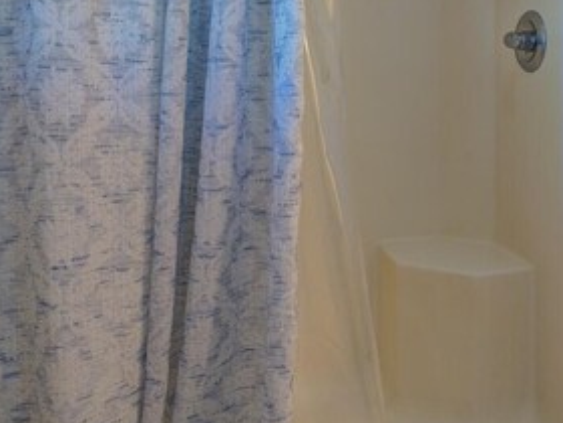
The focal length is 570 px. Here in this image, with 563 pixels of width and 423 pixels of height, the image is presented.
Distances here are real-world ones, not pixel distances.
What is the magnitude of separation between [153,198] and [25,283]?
0.20m

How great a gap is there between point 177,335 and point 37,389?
19cm

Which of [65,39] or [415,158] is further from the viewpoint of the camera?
[415,158]

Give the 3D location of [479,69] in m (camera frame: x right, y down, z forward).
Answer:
(0.59, -0.42, 1.59)

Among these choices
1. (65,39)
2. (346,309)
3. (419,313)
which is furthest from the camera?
(419,313)

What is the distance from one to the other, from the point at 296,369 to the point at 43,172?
485 mm

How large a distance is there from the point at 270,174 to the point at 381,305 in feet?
2.74

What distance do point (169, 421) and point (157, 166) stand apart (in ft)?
1.30

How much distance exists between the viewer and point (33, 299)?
900 mm

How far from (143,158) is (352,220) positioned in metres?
0.34

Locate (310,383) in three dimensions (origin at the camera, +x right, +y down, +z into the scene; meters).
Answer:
(0.06, 0.30, 1.06)

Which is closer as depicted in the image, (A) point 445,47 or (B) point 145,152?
(B) point 145,152

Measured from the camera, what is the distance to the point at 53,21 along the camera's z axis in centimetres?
84

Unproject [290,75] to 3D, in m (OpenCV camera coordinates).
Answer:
(0.02, -0.20, 0.84)

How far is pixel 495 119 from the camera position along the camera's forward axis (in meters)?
1.55

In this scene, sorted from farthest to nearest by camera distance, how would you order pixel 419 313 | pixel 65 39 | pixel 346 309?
pixel 419 313, pixel 346 309, pixel 65 39

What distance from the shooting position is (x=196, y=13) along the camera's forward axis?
2.98 ft

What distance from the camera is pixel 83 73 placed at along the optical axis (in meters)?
0.85

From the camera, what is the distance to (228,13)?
0.85 metres

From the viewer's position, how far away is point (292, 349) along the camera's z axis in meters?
0.87

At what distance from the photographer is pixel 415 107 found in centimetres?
170

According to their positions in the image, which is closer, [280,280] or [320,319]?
[280,280]

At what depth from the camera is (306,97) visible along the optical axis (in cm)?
92
